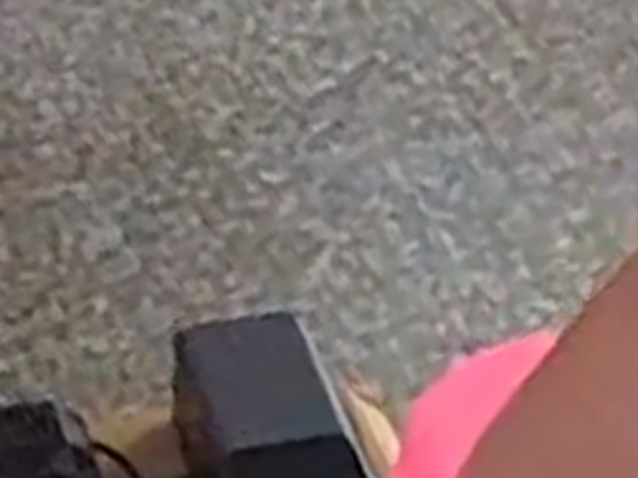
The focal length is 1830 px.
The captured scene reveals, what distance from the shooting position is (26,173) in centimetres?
125.2

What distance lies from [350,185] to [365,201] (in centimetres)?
1.8

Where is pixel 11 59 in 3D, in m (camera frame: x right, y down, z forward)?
(-0.228, -0.133, 1.356)

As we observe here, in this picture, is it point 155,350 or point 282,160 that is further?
point 282,160

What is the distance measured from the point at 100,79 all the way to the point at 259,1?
6.37 inches

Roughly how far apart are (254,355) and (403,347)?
45.1 centimetres

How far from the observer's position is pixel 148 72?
4.409 feet

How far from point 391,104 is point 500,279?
8.14 inches

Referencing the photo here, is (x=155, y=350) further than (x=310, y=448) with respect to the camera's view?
Yes

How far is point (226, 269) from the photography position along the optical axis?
122.2 cm

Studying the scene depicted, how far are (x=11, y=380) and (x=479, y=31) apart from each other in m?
0.517

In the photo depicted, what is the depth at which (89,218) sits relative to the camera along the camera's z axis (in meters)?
1.229

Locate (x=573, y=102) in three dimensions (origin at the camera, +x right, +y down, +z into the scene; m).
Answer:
(0.189, -0.102, 1.364)

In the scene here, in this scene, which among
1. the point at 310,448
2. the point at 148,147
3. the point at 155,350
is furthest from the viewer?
the point at 148,147

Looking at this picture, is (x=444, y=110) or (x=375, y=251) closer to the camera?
(x=375, y=251)

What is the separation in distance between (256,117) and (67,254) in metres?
0.205

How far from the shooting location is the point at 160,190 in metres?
1.257

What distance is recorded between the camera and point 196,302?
3.911 ft

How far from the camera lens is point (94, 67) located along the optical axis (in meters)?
1.342

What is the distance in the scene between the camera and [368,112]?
1342mm

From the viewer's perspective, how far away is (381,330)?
1.174 meters

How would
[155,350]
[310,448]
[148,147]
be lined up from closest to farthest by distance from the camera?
[310,448] → [155,350] → [148,147]

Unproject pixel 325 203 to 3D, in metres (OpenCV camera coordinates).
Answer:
(0.004, -0.024, 1.263)
